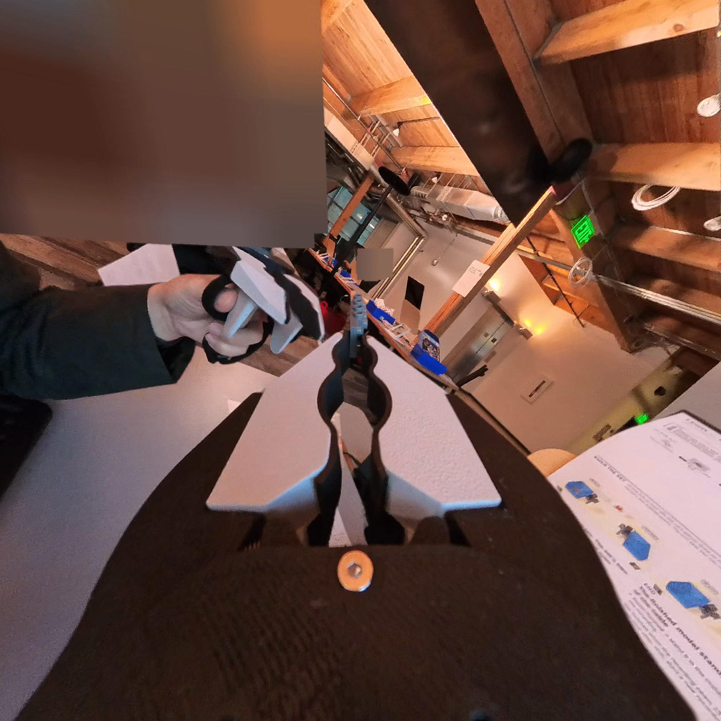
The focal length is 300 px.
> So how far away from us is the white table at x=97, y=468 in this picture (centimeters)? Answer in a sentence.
Seen from the camera, the white table at x=97, y=468 lies at a depth of 35.7 centimeters.
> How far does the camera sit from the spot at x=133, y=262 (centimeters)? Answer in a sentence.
Looking through the camera, the spot at x=133, y=262 is about 138.7 centimeters away.
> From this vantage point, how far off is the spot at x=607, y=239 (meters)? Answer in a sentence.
The spot at x=607, y=239 sits 3.947 meters from the camera.
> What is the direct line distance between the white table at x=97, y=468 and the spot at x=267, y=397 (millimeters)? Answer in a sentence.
The segment joining the white table at x=97, y=468 and the spot at x=267, y=397 has a length of 402 millimeters.
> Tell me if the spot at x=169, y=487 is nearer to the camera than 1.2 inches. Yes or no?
no
